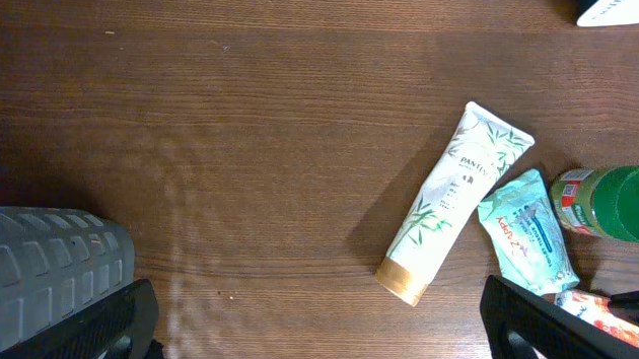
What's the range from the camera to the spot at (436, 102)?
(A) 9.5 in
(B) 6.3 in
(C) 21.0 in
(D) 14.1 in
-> (D)
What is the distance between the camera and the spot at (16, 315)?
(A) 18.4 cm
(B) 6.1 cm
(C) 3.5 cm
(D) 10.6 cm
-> (A)
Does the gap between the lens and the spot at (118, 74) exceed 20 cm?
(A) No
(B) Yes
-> (B)
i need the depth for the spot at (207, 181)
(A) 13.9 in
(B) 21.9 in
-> (A)
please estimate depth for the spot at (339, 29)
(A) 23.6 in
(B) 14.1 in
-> (B)
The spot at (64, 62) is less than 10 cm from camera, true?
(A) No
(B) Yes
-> (A)
